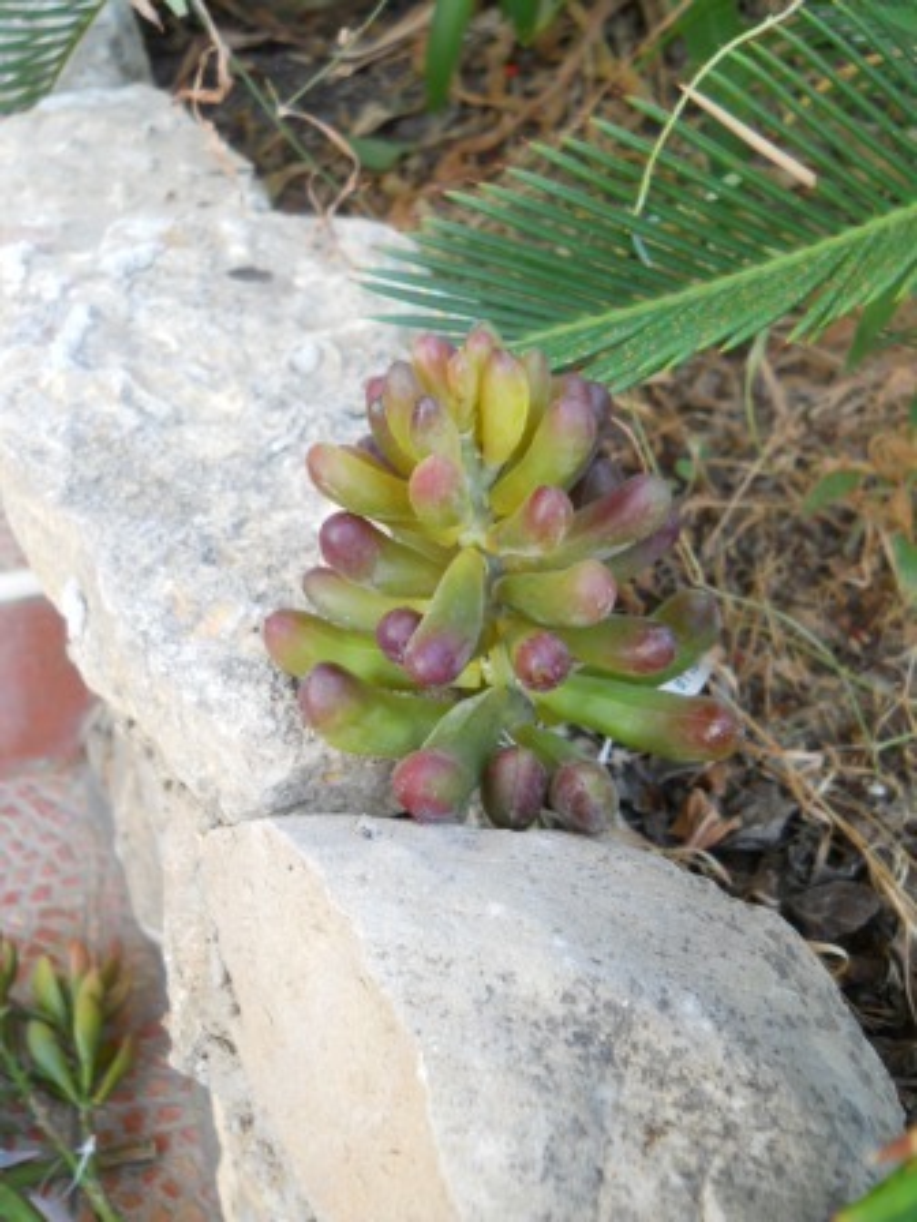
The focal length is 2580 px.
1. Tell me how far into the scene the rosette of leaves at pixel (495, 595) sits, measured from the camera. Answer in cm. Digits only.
56.3
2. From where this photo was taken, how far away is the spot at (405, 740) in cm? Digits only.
56.4
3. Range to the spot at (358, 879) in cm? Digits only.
52.0
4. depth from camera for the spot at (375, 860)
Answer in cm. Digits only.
52.9
